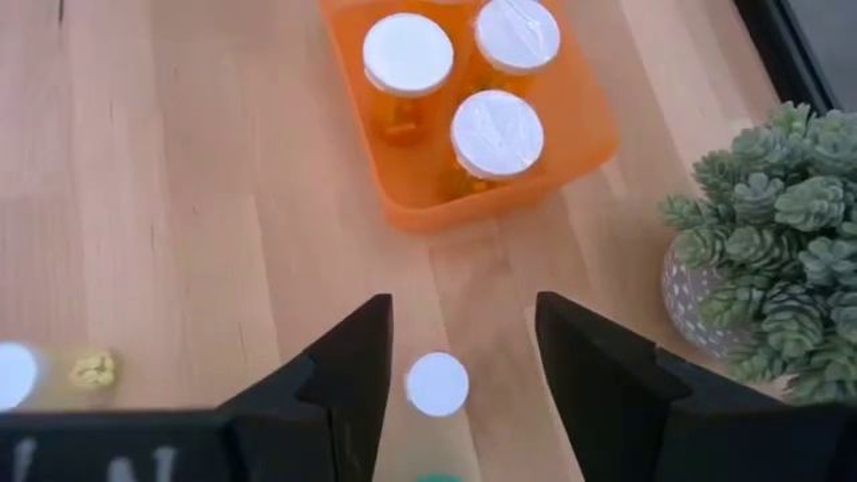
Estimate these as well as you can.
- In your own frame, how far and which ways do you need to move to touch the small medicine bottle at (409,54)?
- left: 2.0 cm, up: 6.7 cm and forward: 14.4 cm
